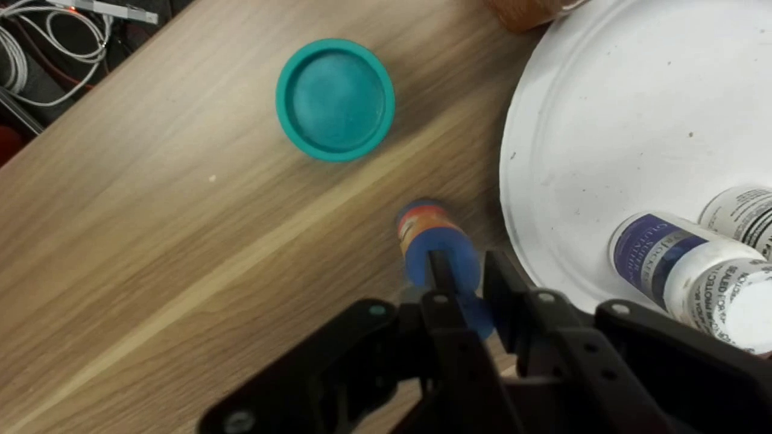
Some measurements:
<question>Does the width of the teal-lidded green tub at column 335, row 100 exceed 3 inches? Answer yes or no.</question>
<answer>No</answer>
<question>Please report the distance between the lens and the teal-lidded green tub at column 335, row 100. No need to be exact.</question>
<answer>19 centimeters, roughly.</answer>
